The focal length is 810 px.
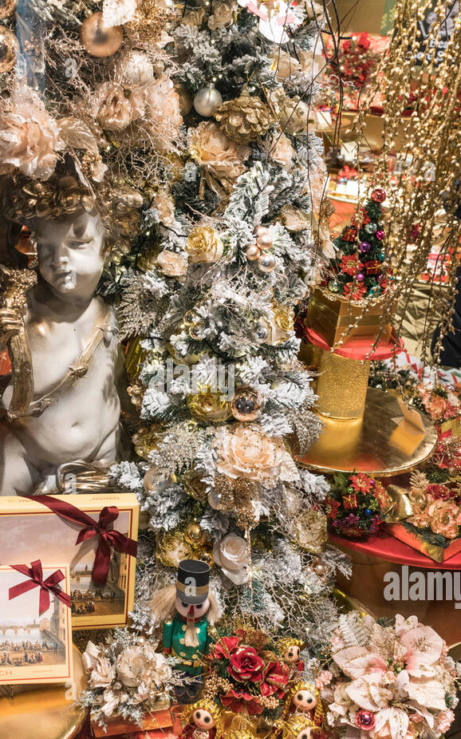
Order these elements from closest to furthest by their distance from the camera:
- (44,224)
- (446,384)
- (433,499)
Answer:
(44,224), (433,499), (446,384)

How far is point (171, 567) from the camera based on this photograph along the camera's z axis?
1669 millimetres

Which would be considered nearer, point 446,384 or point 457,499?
point 457,499

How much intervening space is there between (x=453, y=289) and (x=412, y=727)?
113cm

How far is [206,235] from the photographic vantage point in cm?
149

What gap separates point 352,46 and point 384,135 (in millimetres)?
1566

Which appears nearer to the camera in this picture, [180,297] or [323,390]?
[180,297]

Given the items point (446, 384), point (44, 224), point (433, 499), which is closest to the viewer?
point (44, 224)

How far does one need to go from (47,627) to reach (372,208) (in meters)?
1.29

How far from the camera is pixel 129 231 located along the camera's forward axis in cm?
162

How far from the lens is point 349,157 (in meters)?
3.69

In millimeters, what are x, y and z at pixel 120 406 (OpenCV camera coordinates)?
(-241, 82, 1766)

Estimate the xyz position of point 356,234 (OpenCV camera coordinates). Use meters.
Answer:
(0.32, -0.35, 2.13)

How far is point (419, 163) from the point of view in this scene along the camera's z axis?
7.06 feet

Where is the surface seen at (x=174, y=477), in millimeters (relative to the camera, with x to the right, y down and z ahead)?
(-113, 217, 1610)

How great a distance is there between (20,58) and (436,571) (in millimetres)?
1521

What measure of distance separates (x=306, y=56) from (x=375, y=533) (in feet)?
3.74

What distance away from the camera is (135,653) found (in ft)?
4.82

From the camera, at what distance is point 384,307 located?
218 cm

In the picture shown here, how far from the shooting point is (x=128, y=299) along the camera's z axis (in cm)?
165

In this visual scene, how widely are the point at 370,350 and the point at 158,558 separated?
854 millimetres

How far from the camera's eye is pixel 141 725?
4.87 feet

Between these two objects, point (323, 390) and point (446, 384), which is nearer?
point (323, 390)
